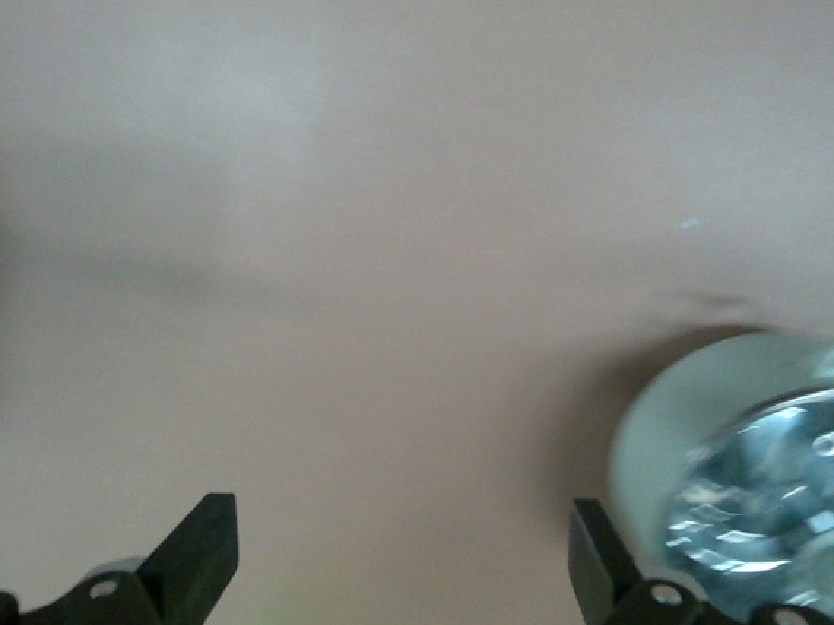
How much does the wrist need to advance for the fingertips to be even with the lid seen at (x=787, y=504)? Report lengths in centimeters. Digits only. 22.3
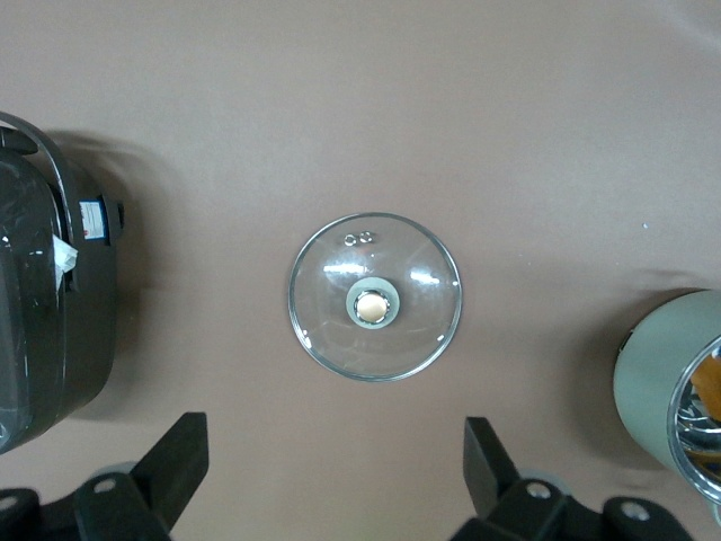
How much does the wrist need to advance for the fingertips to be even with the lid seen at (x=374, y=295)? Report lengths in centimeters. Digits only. 39.0
